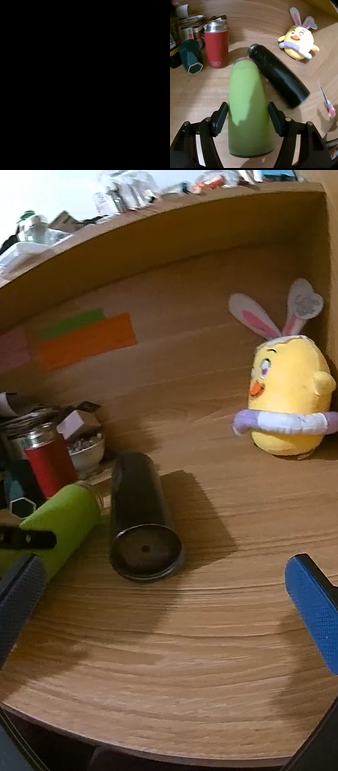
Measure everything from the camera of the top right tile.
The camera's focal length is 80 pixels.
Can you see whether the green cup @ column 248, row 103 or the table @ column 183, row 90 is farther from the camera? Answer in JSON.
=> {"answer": "table"}
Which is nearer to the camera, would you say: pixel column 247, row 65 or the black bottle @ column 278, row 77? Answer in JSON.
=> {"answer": "pixel column 247, row 65"}
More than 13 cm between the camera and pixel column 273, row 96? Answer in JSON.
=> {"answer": true}
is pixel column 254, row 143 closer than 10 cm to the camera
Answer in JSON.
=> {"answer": true}
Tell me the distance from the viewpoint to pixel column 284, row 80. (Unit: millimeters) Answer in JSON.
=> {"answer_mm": 166}
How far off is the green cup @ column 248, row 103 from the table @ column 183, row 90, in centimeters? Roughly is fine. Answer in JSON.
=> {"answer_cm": 17}
